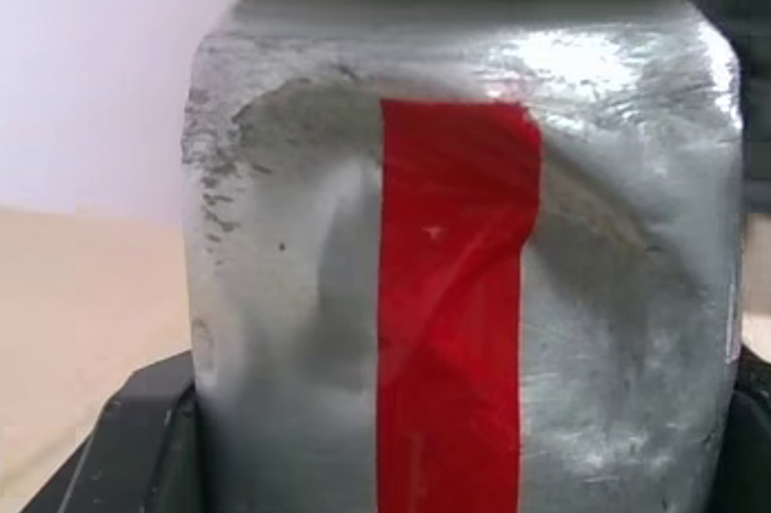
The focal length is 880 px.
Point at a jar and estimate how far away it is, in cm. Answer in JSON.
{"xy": [449, 451], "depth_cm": 6.8}
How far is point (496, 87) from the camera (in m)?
0.062
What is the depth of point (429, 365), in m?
0.067
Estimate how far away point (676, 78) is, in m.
0.065
